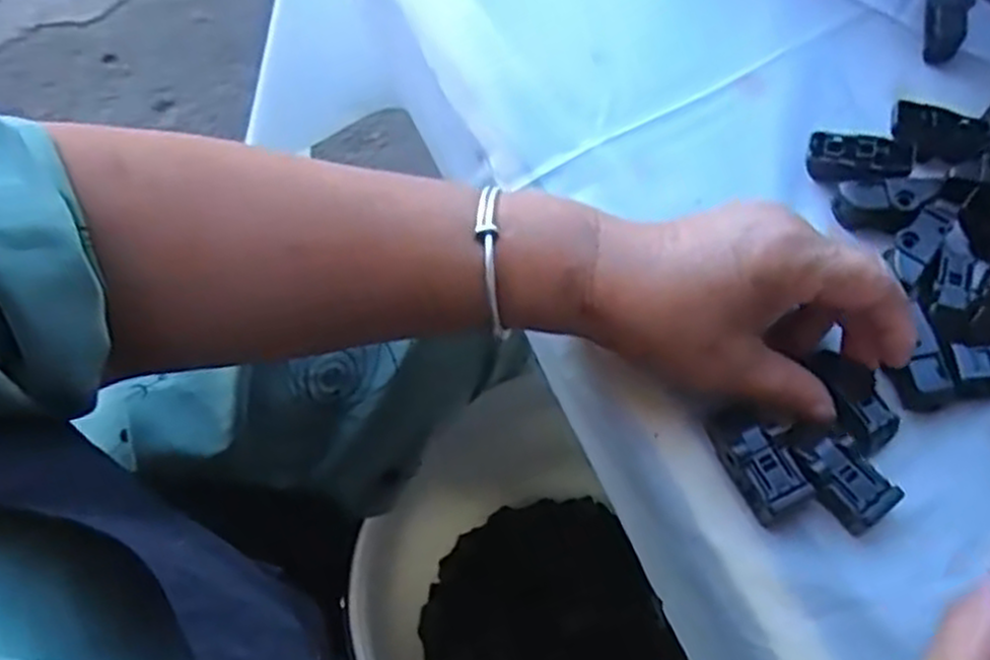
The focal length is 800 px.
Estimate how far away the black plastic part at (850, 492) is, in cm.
31.8
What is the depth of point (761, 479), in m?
0.315
